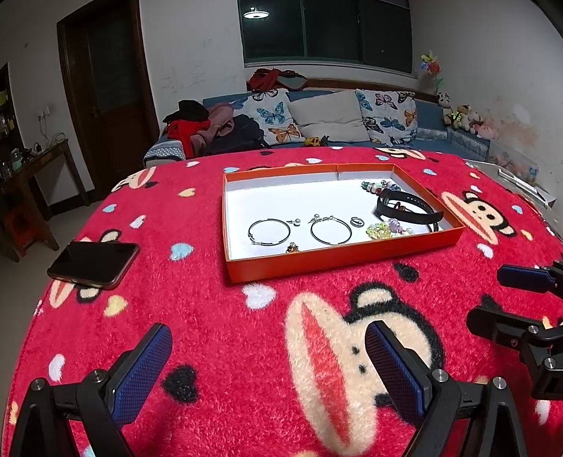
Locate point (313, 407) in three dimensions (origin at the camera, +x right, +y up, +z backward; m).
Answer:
(0.025, -0.123, -0.136)

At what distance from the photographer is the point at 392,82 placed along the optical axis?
230.8 cm

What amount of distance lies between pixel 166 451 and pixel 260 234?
24.4cm

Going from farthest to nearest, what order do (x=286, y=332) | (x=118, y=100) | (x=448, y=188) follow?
1. (x=118, y=100)
2. (x=448, y=188)
3. (x=286, y=332)

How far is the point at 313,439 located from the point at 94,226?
1.446 ft

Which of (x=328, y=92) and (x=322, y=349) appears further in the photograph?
(x=328, y=92)

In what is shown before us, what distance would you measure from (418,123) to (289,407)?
2454 mm

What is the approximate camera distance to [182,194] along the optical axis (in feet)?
1.301

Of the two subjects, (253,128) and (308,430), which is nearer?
(308,430)

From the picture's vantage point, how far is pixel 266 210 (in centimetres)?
33.0

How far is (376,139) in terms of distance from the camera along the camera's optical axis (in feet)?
5.751

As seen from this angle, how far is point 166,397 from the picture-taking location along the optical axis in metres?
0.138

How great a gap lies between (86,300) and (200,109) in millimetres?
1520

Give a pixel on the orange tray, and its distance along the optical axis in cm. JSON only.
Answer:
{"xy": [346, 262], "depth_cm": 24.4}

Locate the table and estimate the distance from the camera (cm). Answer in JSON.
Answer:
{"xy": [227, 375], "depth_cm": 15.7}

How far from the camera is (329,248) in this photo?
0.224 metres

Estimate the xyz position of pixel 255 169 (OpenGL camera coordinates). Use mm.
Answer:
(-48, 115, -463)

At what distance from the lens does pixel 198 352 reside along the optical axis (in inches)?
6.77

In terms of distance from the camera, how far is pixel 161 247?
283 mm
